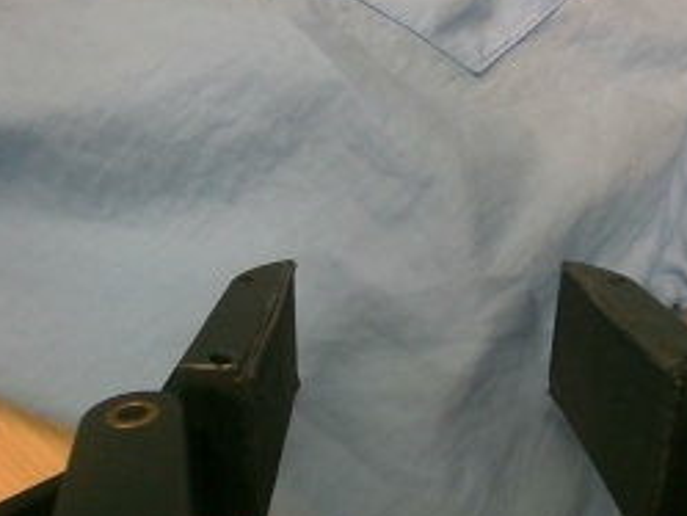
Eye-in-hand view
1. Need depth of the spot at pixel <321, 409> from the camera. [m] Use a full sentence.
The depth of the spot at pixel <321, 409> is 0.104m.
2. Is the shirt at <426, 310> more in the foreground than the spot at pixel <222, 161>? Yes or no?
yes
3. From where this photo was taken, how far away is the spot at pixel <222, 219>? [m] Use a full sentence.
From the lens, the spot at pixel <222, 219> is about 0.133m away.
